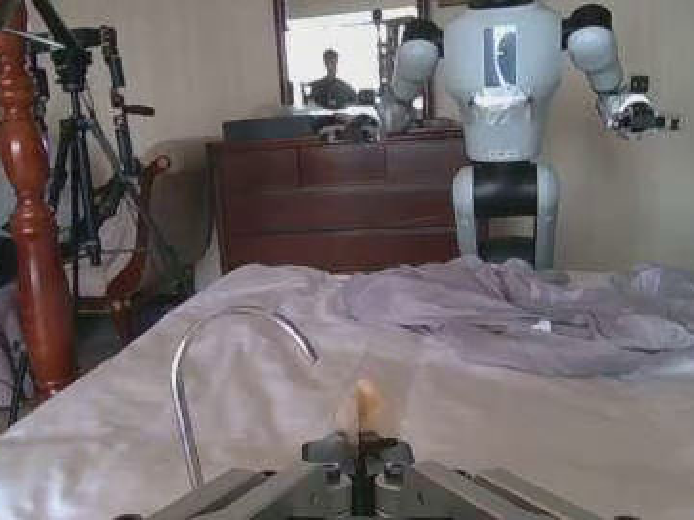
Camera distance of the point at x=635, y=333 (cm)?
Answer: 101.4 cm
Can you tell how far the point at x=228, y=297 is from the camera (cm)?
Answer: 149.1 cm
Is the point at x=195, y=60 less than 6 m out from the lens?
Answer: yes
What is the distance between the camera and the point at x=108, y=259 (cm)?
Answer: 310.6 cm
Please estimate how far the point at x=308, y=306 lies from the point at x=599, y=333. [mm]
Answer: 575 mm
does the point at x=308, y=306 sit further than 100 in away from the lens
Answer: no
